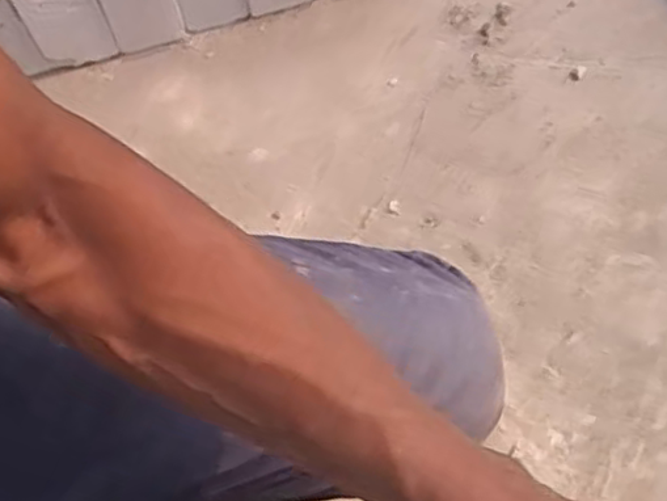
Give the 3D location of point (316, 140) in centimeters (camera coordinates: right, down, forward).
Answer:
(-1.6, -11.2, 79.5)

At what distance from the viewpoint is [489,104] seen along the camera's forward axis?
2.652ft

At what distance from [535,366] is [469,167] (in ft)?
0.70

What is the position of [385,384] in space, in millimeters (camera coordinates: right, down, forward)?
(22, 53, 325)

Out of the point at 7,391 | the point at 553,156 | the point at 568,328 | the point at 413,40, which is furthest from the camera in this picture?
the point at 413,40

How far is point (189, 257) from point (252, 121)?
51.5 centimetres

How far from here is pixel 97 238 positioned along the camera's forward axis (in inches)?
12.34

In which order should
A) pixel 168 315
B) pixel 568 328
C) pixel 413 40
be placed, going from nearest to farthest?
pixel 168 315
pixel 568 328
pixel 413 40

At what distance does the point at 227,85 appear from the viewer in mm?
845

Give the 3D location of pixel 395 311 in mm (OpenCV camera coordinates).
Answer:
(38, 35, 474)

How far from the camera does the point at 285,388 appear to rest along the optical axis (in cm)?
31.5

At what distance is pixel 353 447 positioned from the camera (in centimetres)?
31.9

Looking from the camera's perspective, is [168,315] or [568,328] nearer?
[168,315]

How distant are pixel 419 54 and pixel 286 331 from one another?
607mm

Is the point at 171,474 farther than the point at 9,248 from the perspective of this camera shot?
Yes

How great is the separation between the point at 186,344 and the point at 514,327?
0.45 m

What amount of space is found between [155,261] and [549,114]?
60.2 centimetres

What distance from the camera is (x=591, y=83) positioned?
0.83 meters

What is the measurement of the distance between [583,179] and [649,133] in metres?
0.10

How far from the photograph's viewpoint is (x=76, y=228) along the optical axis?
313mm

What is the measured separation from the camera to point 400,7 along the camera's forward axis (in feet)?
2.94

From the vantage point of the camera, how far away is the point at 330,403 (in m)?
0.31

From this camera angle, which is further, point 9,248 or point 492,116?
point 492,116
